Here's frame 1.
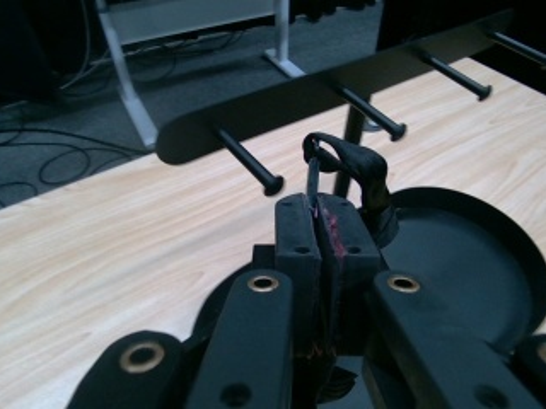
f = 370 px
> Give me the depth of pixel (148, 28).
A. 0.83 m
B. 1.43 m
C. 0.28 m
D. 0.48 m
B. 1.43 m
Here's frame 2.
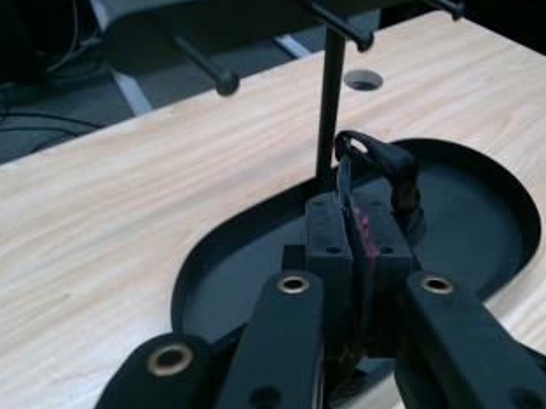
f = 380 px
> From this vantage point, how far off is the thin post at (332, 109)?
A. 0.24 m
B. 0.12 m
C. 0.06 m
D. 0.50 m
A. 0.24 m
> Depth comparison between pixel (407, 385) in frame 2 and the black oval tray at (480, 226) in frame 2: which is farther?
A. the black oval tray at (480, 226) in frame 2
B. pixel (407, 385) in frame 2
A. the black oval tray at (480, 226) in frame 2
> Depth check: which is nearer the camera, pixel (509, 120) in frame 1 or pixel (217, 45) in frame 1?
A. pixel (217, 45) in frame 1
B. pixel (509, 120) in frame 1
B. pixel (509, 120) in frame 1
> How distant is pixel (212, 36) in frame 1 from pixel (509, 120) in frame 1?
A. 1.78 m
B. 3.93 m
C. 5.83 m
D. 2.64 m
A. 1.78 m
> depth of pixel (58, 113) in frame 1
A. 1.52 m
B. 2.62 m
A. 1.52 m
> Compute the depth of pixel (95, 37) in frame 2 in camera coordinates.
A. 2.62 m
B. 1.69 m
B. 1.69 m
